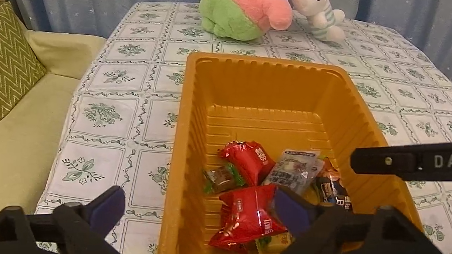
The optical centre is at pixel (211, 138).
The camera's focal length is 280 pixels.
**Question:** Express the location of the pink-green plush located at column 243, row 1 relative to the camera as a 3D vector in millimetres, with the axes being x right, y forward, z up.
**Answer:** (74, 434, 206)

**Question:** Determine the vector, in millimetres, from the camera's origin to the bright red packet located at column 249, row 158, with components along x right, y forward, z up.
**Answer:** (46, 255, -33)

